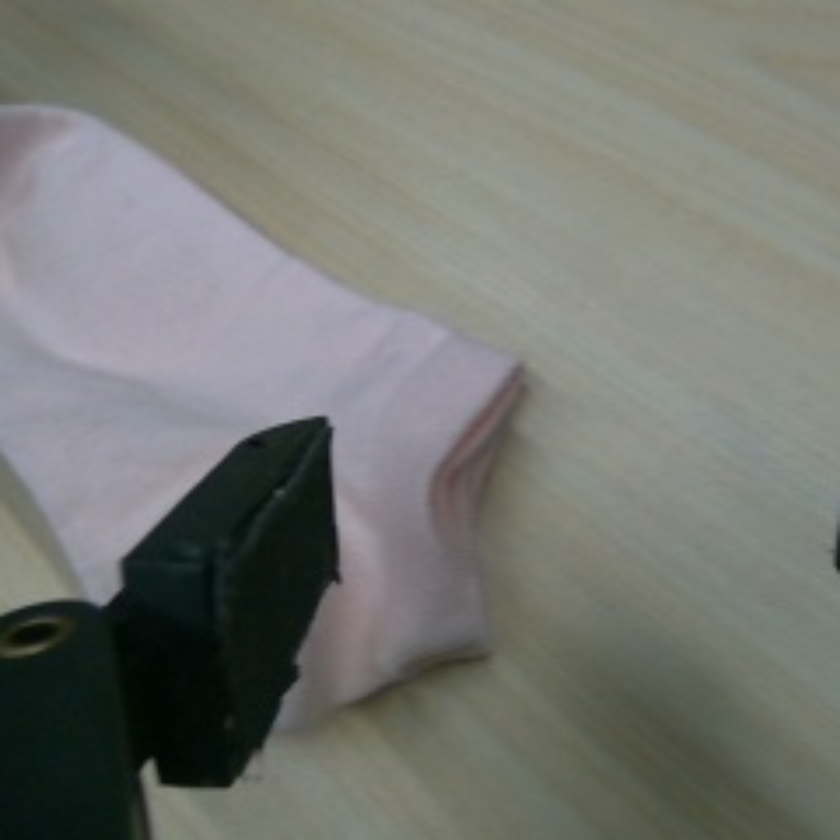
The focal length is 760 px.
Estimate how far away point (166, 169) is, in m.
0.194
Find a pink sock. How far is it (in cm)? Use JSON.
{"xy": [120, 330], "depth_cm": 18.4}
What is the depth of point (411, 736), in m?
0.144
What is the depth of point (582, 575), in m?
0.154
